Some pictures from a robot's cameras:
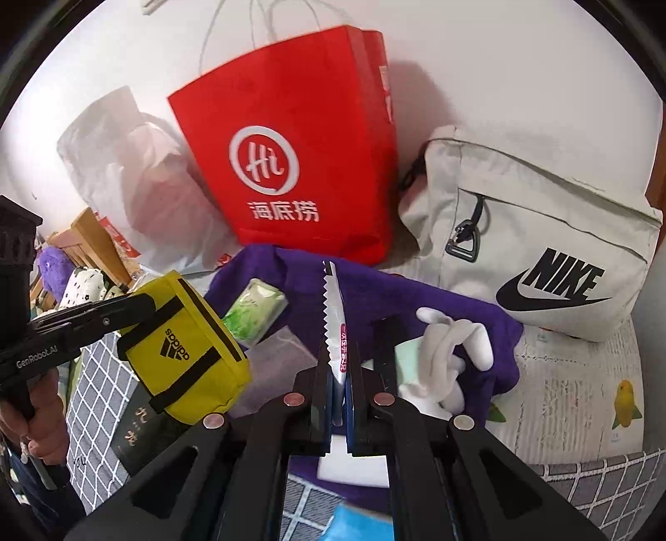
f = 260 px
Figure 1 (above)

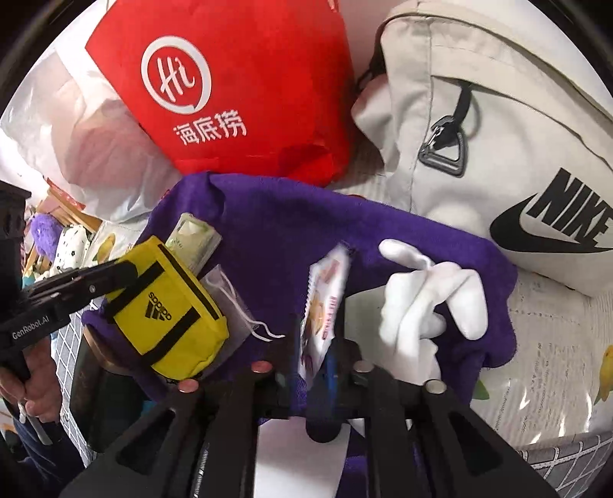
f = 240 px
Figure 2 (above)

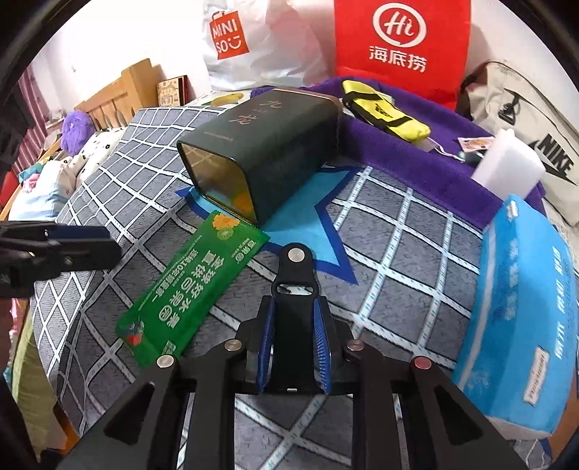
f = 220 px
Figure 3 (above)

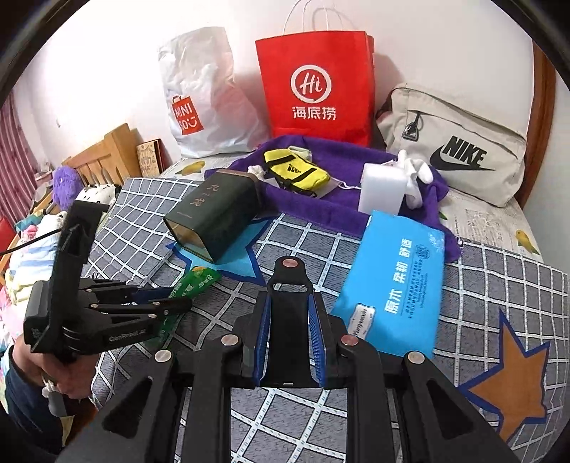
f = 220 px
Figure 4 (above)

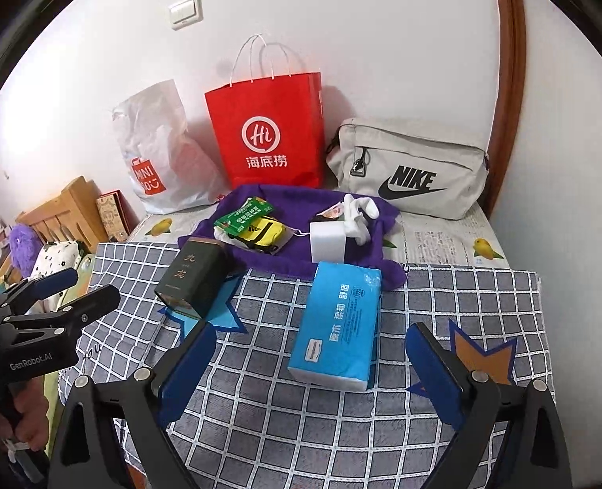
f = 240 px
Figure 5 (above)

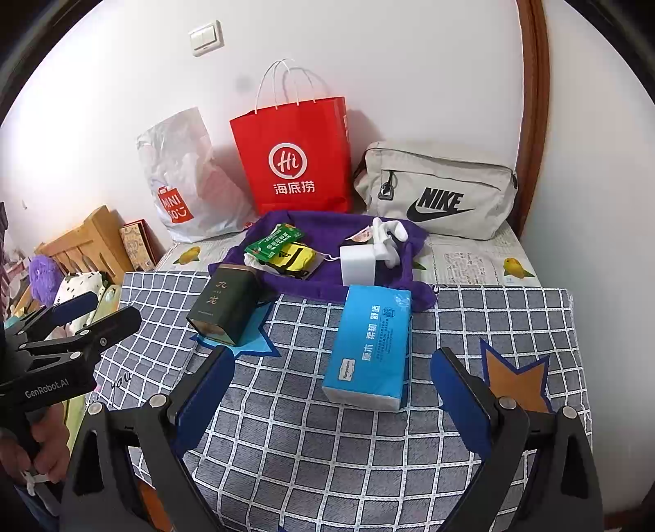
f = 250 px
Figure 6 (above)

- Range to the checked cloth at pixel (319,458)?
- 24.3 cm
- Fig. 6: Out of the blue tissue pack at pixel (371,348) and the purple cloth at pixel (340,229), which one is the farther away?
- The purple cloth
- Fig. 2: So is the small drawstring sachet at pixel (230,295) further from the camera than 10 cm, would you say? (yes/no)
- Yes
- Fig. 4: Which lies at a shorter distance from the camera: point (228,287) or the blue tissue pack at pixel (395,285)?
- The blue tissue pack at pixel (395,285)
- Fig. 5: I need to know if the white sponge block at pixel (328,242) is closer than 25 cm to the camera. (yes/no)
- No
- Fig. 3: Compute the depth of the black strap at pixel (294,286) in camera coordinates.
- 13.2 cm
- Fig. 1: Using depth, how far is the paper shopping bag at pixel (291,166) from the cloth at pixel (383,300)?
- 17.1 cm
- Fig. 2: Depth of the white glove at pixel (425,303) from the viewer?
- 9.8 cm
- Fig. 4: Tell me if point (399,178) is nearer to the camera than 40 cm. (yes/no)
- Yes
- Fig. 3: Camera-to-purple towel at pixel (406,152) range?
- 15.7 cm
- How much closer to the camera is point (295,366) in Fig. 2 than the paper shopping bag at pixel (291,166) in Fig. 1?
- 14.8 cm
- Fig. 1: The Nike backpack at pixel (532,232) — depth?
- 17.7 cm
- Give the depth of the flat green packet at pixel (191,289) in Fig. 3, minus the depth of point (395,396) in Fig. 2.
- 6.7 cm
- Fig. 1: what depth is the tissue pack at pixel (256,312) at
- 27.2 cm
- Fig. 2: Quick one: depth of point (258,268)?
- 20.0 cm
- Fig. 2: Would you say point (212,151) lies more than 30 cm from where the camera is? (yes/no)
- No
